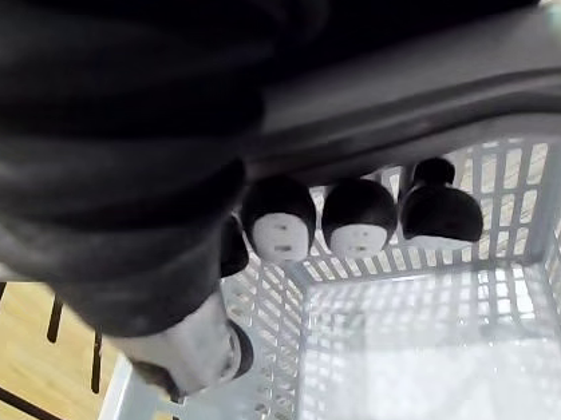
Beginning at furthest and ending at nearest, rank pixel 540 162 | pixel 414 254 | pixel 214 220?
pixel 414 254 > pixel 540 162 > pixel 214 220

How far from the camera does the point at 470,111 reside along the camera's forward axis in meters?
0.072

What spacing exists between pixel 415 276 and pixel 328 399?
0.458ft

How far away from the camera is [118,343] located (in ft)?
0.247

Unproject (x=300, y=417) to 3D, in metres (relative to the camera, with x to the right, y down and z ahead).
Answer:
(0.018, 0.181, 0.331)

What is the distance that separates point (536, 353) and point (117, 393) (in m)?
0.300

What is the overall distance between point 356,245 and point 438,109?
0.137 feet

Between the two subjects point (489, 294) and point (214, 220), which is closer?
point (214, 220)

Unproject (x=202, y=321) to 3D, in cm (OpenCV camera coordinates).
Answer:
(-1.5, 2.2, 7.8)

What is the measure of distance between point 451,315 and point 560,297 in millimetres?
79

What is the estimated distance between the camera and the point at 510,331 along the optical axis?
31.6cm

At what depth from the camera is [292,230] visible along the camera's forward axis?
0.093 meters

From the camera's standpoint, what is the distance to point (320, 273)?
40.1 cm

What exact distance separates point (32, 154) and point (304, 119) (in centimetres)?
4.3

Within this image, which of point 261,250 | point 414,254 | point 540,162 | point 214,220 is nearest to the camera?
point 214,220

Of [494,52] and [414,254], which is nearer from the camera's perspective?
[494,52]

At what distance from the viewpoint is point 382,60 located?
2.75 inches

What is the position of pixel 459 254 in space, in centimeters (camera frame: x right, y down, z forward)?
(16.0, 4.1, 36.1)

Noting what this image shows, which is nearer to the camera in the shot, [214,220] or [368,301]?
[214,220]

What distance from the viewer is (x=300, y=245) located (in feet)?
0.321

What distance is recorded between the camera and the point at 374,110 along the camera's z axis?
0.072 metres

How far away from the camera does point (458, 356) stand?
31.9cm

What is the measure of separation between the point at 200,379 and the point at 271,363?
0.810 feet
